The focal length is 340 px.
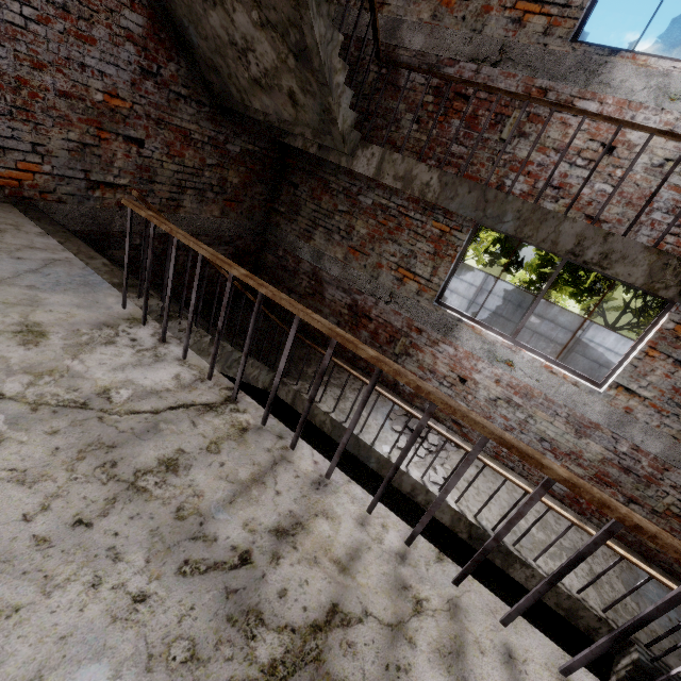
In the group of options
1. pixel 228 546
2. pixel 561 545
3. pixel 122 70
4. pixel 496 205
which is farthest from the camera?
pixel 561 545

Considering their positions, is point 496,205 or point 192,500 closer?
point 192,500

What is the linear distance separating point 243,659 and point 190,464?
0.83m

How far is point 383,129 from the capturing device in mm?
5309

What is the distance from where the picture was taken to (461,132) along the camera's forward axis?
4777 mm

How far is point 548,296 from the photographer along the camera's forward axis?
23203 mm

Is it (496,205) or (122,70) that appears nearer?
(496,205)

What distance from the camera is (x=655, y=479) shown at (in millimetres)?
4527

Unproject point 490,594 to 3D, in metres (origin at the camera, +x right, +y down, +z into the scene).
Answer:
(0.73, 1.24, 1.66)

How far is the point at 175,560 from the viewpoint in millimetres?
1326

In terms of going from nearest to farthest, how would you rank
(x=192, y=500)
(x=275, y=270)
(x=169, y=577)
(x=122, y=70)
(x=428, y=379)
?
(x=169, y=577) < (x=192, y=500) < (x=122, y=70) < (x=428, y=379) < (x=275, y=270)

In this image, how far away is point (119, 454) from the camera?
161 cm

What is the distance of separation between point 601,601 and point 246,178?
7.71 meters

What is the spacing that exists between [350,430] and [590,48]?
5233 millimetres

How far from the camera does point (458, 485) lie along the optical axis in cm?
475

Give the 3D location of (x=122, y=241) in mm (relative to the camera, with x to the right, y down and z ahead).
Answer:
(-3043, -1391, 4762)

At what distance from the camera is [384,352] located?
6184 mm

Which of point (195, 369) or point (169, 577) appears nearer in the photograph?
point (169, 577)

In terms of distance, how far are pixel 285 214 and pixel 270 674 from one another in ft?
21.6

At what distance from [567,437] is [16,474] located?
19.4 ft

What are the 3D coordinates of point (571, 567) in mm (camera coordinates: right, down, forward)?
(908, 891, 1336)

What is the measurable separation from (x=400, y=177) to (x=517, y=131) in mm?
1995

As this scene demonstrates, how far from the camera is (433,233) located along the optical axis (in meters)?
5.28
